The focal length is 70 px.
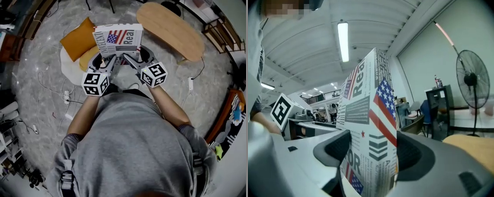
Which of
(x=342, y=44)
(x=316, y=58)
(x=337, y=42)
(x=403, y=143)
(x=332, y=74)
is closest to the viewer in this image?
(x=403, y=143)

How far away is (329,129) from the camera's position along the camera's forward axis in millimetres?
105

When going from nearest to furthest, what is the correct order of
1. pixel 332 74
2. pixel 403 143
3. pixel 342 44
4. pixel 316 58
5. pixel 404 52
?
pixel 403 143 < pixel 342 44 < pixel 316 58 < pixel 404 52 < pixel 332 74

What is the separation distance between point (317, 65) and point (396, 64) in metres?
2.737

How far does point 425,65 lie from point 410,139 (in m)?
2.156

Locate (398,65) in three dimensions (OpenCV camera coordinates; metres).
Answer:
(1.005, -1.203, 2.205)

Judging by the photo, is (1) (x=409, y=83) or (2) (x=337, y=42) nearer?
(2) (x=337, y=42)

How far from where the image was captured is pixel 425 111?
51.43 inches

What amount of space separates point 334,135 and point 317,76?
3494 mm

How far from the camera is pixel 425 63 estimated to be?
4.436 feet

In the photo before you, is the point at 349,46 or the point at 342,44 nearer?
the point at 342,44

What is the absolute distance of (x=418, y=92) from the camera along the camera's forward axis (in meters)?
1.884

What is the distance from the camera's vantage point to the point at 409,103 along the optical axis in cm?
212.0

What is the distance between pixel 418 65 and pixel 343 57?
2150mm

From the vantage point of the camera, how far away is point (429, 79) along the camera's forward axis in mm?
1416

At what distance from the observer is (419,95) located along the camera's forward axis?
72.88 inches

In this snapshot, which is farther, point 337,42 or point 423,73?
point 423,73

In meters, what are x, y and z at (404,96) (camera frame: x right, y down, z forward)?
(1.209, -0.066, 2.281)

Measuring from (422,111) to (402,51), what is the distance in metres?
2.048

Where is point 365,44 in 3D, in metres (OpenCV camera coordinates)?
(-0.172, -1.649, 1.669)

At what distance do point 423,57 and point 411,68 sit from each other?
551 mm

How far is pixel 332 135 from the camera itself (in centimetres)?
6.6

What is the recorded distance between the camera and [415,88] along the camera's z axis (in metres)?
1.947
